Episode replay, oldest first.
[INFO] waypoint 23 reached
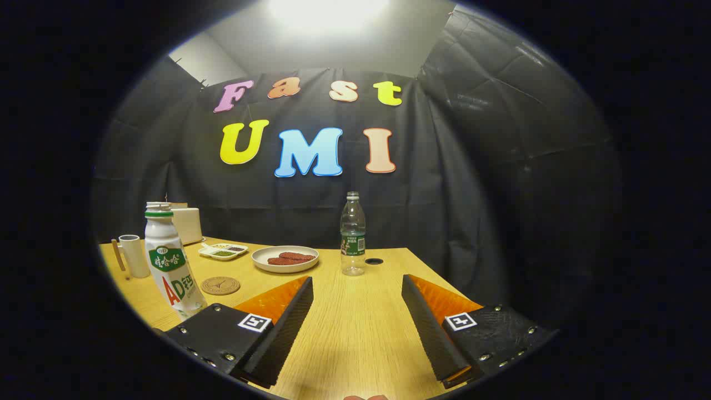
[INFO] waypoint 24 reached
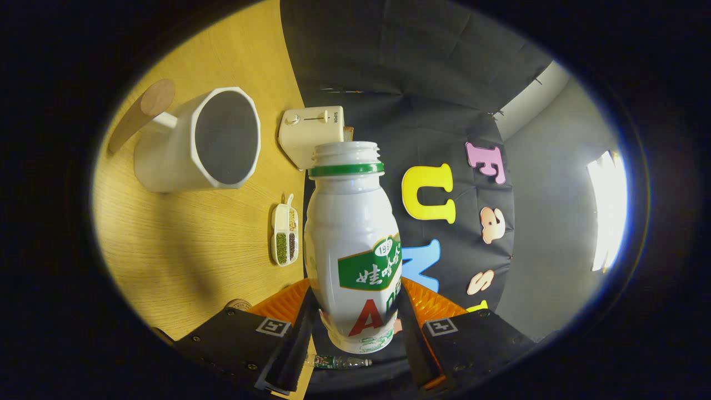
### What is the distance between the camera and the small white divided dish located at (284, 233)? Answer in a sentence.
The distance from the camera to the small white divided dish located at (284, 233) is 47.5 cm.

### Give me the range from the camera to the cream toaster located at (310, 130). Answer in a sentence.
The cream toaster located at (310, 130) is at a depth of 45.1 cm.

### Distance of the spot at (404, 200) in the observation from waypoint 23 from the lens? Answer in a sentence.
The camera is separated from the spot at (404, 200) in the observation from waypoint 23 by 91.9 cm.

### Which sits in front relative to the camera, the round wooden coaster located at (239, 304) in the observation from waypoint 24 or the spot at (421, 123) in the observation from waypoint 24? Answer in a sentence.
Out of the round wooden coaster located at (239, 304) in the observation from waypoint 24 and the spot at (421, 123) in the observation from waypoint 24, closest to the camera is the round wooden coaster located at (239, 304) in the observation from waypoint 24.

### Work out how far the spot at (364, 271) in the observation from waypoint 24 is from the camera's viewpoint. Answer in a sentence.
The depth of the spot at (364, 271) in the observation from waypoint 24 is 8.4 cm.

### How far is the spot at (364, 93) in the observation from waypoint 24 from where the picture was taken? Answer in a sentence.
The spot at (364, 93) in the observation from waypoint 24 is at a depth of 91.4 cm.

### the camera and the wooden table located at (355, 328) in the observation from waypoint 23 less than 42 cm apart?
Yes.

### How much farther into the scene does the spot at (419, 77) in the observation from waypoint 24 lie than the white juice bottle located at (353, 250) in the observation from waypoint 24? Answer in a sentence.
The additional distance from the camera to the spot at (419, 77) in the observation from waypoint 24, beyond the white juice bottle located at (353, 250) in the observation from waypoint 24, is 67.6 cm.

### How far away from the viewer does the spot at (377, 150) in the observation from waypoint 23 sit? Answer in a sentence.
The camera is separated from the spot at (377, 150) in the observation from waypoint 23 by 92.0 cm.

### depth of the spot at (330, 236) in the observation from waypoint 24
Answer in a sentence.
The spot at (330, 236) in the observation from waypoint 24 lies at roughly 8.3 cm from the camera.

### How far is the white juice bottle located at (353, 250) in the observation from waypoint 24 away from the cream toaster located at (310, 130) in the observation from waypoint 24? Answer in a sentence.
The 3D distance between the white juice bottle located at (353, 250) in the observation from waypoint 24 and the cream toaster located at (310, 130) in the observation from waypoint 24 comes to 47.3 cm.

